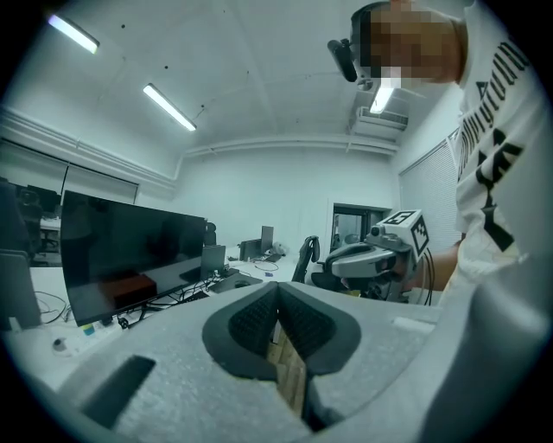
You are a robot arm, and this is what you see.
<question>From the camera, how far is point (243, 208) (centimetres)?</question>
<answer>Roughly 271 cm.</answer>
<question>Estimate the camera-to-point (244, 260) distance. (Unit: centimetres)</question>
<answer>Roughly 148 cm.</answer>
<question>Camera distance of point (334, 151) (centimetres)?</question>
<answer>Roughly 240 cm.</answer>
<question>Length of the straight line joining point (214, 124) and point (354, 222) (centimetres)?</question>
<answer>Roughly 388 cm.</answer>
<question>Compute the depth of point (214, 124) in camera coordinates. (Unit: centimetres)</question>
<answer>Roughly 253 cm.</answer>
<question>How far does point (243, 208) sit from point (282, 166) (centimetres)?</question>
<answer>Roughly 122 cm.</answer>
